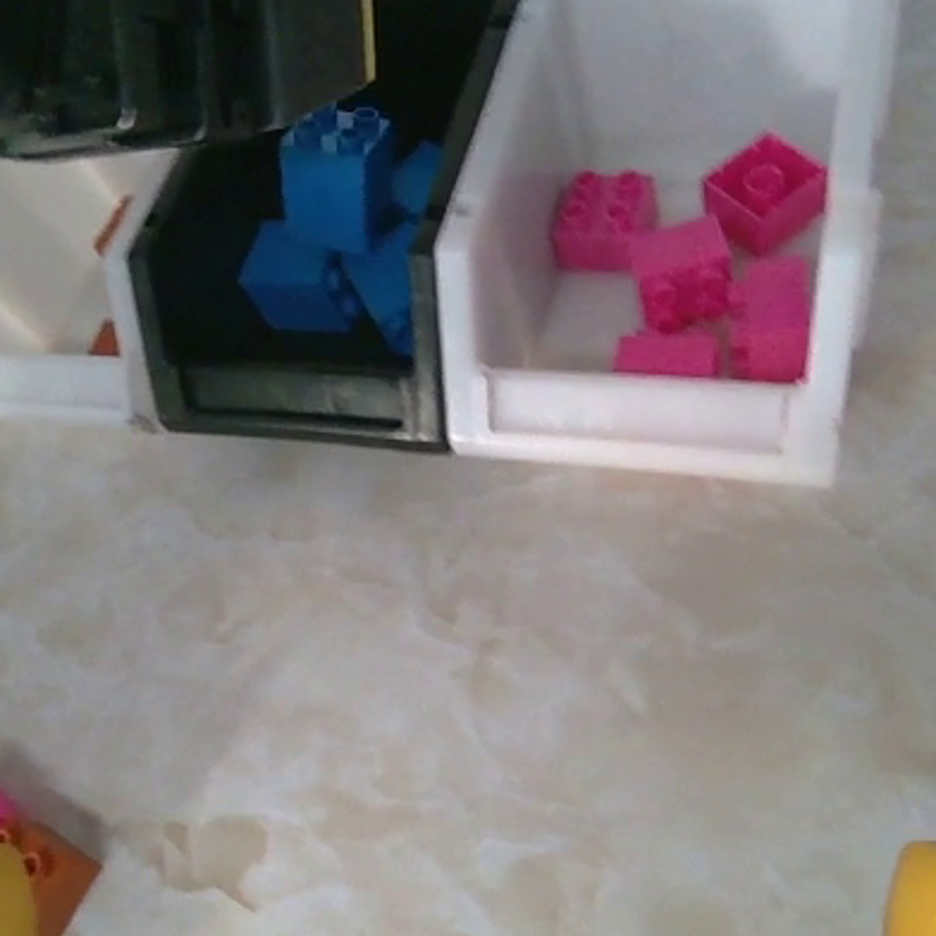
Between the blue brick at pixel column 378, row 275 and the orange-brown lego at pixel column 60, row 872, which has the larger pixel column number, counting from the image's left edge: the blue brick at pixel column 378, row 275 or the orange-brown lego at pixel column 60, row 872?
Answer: The blue brick
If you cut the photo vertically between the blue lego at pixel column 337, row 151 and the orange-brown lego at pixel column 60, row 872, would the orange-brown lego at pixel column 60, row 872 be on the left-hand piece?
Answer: Yes
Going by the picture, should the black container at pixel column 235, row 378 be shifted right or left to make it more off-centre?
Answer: Left
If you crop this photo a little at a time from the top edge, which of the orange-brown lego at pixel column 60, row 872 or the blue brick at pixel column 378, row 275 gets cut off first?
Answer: The blue brick
